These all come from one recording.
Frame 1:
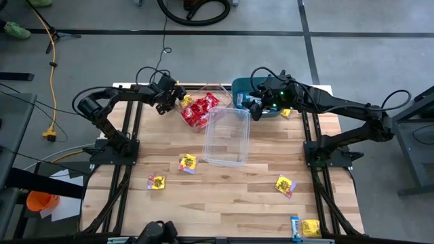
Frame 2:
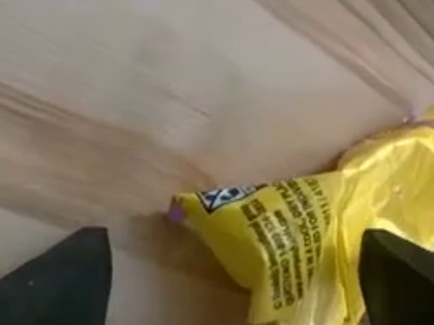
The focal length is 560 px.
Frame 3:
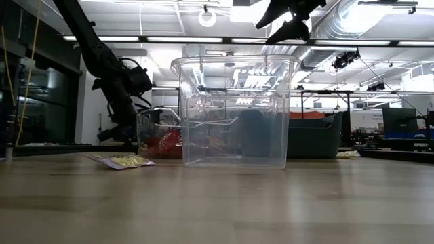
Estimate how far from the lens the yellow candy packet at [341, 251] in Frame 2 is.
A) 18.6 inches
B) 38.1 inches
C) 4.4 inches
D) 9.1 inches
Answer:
C
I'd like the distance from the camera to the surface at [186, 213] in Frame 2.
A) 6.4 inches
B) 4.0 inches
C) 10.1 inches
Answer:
B
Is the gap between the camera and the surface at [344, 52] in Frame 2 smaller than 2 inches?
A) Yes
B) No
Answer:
B
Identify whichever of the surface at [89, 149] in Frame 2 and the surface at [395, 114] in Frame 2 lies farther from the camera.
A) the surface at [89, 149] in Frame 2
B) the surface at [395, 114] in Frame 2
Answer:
B
